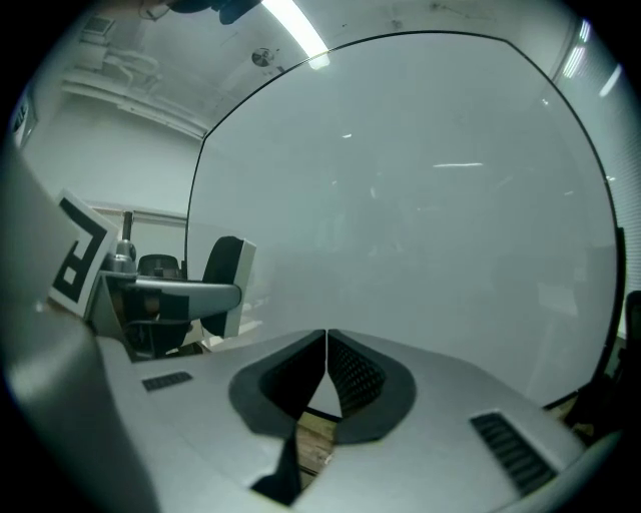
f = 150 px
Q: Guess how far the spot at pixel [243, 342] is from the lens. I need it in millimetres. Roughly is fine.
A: From where the picture was taken, the spot at pixel [243, 342] is about 287 mm away.
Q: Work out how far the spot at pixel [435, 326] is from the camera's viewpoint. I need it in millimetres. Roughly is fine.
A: The range from the camera to the spot at pixel [435, 326] is 144 mm.
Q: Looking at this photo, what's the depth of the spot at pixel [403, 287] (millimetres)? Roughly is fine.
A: The spot at pixel [403, 287] has a depth from the camera of 163 mm.
